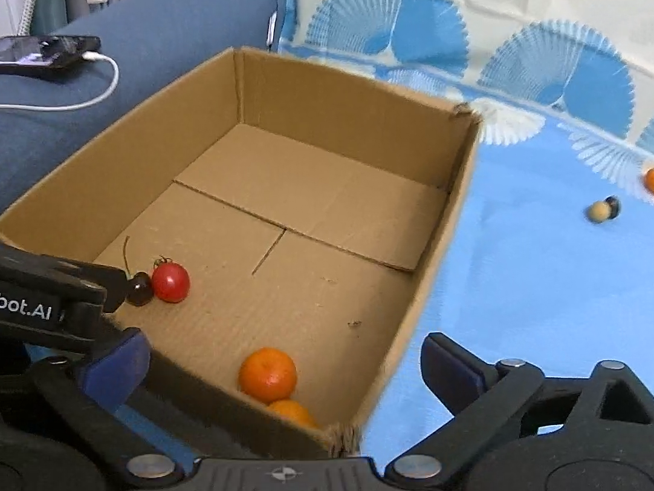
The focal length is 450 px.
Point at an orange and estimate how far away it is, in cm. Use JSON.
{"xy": [267, 373], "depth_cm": 28.2}
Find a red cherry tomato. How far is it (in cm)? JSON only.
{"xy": [170, 281], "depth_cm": 34.5}
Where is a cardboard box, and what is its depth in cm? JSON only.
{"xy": [304, 191], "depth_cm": 46.2}
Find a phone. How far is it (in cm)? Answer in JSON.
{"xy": [42, 56], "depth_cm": 38.7}
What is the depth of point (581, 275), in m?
0.41
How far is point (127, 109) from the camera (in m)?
0.44
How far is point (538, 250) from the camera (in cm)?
43.8
